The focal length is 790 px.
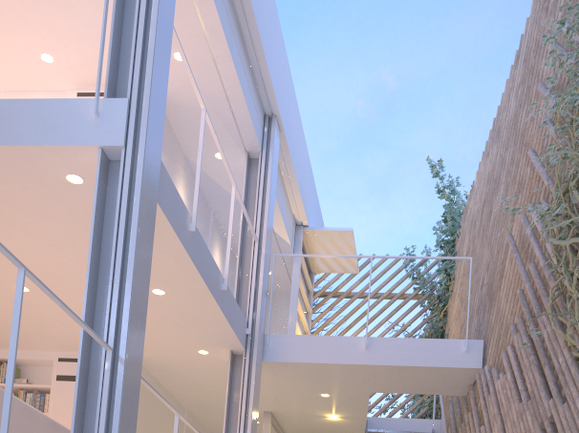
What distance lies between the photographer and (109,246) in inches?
112

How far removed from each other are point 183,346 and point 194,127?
1.19 metres

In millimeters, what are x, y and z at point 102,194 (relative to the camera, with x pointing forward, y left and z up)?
(2906, 617, 58)

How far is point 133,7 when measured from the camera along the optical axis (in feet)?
10.7

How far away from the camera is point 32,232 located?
3509mm

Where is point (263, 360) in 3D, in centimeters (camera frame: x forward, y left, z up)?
(466, 16, -77)

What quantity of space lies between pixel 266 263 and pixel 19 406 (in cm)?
227

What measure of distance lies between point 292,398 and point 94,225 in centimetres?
275

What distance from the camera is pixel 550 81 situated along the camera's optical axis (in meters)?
3.18

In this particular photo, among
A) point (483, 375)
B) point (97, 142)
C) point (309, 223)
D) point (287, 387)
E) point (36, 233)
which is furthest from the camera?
point (309, 223)

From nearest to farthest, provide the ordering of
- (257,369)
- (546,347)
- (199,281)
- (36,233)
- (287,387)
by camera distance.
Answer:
1. (546,347)
2. (36,233)
3. (199,281)
4. (257,369)
5. (287,387)

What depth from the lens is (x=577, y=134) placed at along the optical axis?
274 centimetres

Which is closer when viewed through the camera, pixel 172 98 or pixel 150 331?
pixel 150 331

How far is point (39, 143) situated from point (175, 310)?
52.2 inches

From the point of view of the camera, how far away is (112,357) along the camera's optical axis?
2579mm

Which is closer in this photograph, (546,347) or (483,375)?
(546,347)

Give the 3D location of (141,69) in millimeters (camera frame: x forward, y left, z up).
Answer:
(3063, 483, 437)

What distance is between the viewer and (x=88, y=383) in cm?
263

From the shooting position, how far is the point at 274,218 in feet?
18.8

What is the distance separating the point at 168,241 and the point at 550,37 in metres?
1.65

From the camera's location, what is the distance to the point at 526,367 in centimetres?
316

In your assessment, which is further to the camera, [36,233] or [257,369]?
[257,369]

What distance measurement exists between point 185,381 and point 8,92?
1774mm
